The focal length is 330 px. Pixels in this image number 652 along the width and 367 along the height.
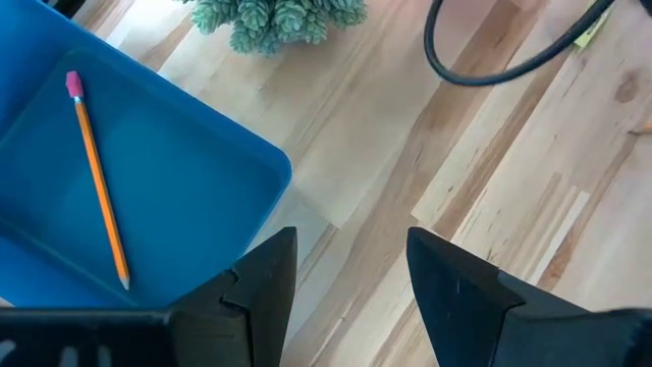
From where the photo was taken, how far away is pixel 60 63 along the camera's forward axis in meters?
0.297

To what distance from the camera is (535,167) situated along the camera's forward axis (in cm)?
30.7

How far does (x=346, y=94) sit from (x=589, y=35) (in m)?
0.242

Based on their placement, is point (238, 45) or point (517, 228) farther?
point (517, 228)

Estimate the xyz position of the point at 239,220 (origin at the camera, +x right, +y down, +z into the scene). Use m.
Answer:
(-0.079, 0.030, 0.294)

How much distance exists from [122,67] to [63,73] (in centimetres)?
5.9

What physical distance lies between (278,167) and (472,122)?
0.605 feet

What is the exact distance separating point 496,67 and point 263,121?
0.745 feet

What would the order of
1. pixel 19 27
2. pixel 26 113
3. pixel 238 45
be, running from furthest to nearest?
pixel 26 113 → pixel 19 27 → pixel 238 45

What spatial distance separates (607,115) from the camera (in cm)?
31.3

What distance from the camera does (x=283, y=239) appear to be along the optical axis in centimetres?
9.4

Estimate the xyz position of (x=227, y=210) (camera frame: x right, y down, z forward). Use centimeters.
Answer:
(-9.0, 2.1, 29.5)

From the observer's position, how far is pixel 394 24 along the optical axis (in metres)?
0.313

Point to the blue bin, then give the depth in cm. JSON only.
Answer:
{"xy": [194, 194], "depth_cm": 29.5}

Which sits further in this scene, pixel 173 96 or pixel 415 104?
pixel 415 104

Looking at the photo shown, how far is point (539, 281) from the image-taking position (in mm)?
298

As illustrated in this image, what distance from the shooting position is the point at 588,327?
43 mm

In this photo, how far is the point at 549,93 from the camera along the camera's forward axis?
1.026ft
